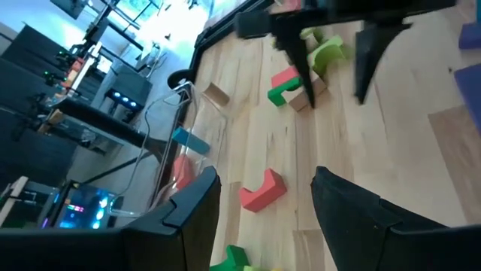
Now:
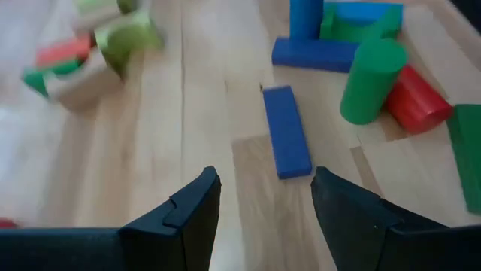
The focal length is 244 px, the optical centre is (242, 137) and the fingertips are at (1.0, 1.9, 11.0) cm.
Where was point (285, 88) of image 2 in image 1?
[479, 66]
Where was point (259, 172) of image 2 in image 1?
[459, 134]
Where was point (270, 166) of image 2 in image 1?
[470, 129]
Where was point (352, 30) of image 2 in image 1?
out of view
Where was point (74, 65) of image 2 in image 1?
[297, 81]
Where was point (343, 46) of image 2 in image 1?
out of view
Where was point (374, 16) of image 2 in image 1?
out of view
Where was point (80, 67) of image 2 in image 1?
[300, 82]
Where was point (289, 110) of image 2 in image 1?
out of view
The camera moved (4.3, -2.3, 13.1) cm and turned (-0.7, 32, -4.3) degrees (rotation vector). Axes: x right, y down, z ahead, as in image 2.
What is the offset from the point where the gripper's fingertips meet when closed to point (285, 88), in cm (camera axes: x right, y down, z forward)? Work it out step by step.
Match in image 1: (479, 66)
Lens distortion: small, but there's too little parallax to triangulate reliably
Estimated depth: about 20.3 cm
Right of the camera = (x - centre x) * depth / focal length = (285 - 242) * 20.3 / 244 = 3.6 cm
Down from the camera = (y - centre y) * depth / focal length = (88 - 137) * 20.3 / 244 = -4.1 cm
From the fingertips = (right, down, depth) - fingertips = (3.6, -4.1, 20.3) - (1.0, 1.9, 11.0) = (2.6, -6.0, 9.3) cm
Would closing now pinch that exact spot? no
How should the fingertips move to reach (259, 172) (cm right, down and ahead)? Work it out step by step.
Match in image 1: (459, 134)
Lens distortion: small
With the camera's turn undone = (459, 134) rotated by (0.7, -32, 4.3) degrees = (283, 140)
Disparity in y = 140 - 172 = -32 px
Pixels from centre = 140 - 137 = 3 px
Depth = (focal length * move down - pixels from centre * move ahead) / disparity = (244 * (-2.3) - 3 * 13.1) / (-32) = (-561.2 - 39.3) / (-32) = -600.5 / (-32) = 18.8 cm
Right of the camera = (x - centre x) * depth / focal length = (259 - 242) * 18.8 / 244 = 1.3 cm
Down from the camera = (y - centre y) * depth / focal length = (172 - 137) * 18.8 / 244 = 2.7 cm
From the fingertips = (right, down, depth) - fingertips = (1.3, 2.7, 18.8) - (1.0, 1.9, 11.0) = (0.3, 0.8, 7.8) cm
Would closing now pinch that exact spot? no
